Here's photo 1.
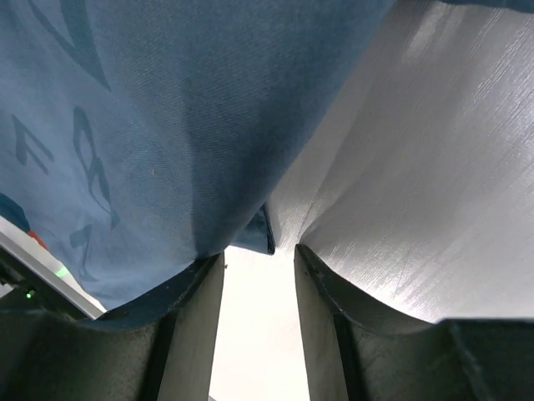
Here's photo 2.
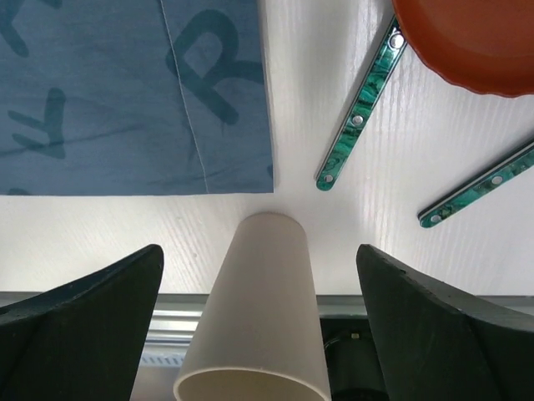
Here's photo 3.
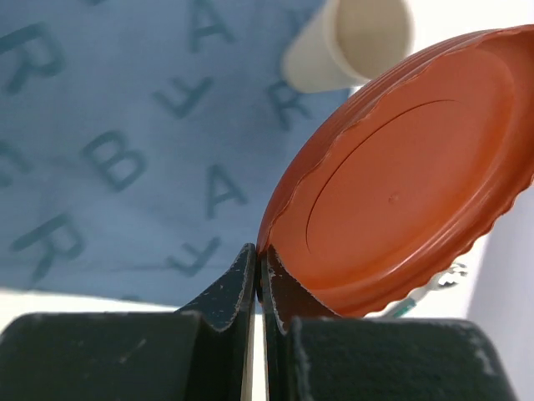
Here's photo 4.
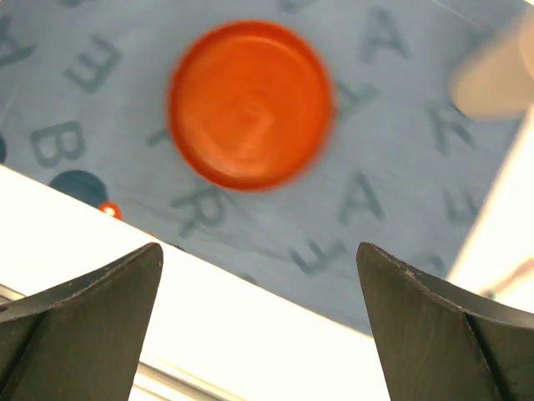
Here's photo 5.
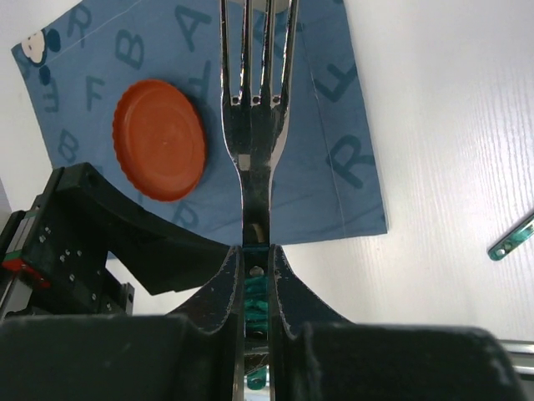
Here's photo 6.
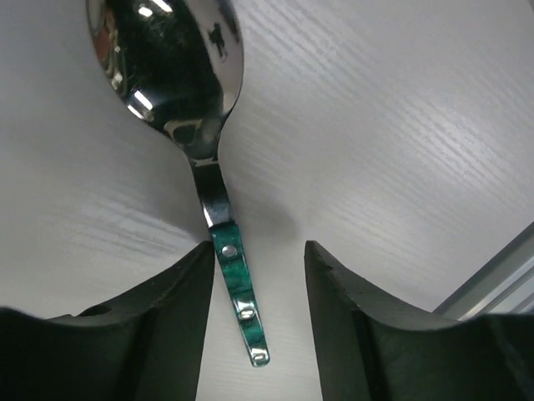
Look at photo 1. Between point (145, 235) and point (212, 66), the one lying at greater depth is point (145, 235).
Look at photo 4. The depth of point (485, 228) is 373 millimetres.
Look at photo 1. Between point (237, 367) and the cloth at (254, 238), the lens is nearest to the cloth at (254, 238).
